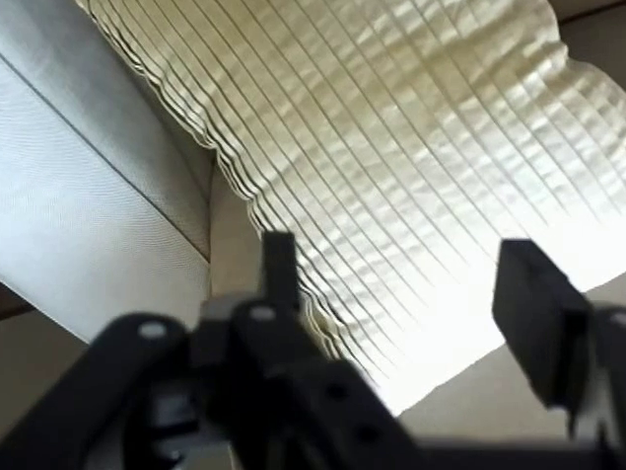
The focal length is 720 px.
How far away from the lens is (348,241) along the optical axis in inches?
18.40

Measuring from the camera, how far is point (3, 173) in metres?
0.61

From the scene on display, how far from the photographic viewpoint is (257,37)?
0.44 metres

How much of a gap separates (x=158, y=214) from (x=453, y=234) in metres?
0.31

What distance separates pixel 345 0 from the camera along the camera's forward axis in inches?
16.86

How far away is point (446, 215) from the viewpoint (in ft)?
1.47

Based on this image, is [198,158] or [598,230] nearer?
[598,230]

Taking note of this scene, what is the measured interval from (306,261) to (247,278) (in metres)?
0.18

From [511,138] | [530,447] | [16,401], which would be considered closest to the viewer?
[530,447]

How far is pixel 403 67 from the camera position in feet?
1.41

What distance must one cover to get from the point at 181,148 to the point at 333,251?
11.12 inches

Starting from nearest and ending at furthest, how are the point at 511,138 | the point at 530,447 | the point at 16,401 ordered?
the point at 530,447, the point at 511,138, the point at 16,401

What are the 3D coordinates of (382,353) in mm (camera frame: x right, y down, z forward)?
(45, 80, 496)

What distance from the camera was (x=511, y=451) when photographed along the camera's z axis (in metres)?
0.10

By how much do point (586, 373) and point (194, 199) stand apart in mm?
594

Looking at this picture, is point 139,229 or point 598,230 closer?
point 598,230

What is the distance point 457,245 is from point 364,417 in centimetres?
37.0

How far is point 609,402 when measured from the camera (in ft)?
0.34

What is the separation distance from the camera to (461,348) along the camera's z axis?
49.2 centimetres

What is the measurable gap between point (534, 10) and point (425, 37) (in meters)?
0.07

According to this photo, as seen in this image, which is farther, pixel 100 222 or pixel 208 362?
pixel 100 222

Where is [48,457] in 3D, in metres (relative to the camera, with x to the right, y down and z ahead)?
(-0.033, 0.027, 0.087)

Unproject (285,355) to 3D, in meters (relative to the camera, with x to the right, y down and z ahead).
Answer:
(-0.004, 0.019, 0.112)
